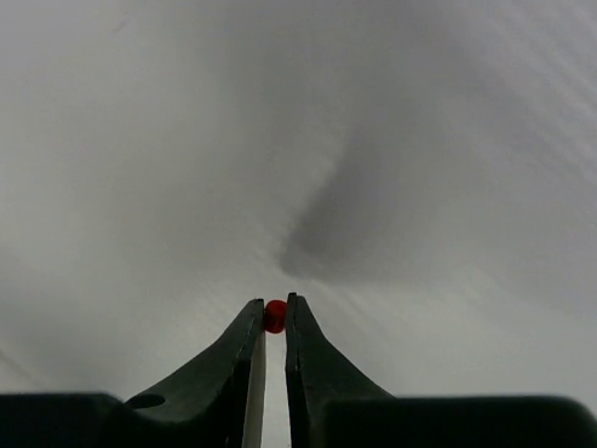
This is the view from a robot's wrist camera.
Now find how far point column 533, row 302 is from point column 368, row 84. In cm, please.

8.0 centimetres

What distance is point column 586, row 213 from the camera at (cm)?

12.5 centimetres

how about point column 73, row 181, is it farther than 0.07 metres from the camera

yes

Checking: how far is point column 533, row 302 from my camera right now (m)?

0.141 metres

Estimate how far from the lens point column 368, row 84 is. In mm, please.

127 millimetres

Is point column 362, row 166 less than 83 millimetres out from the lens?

no

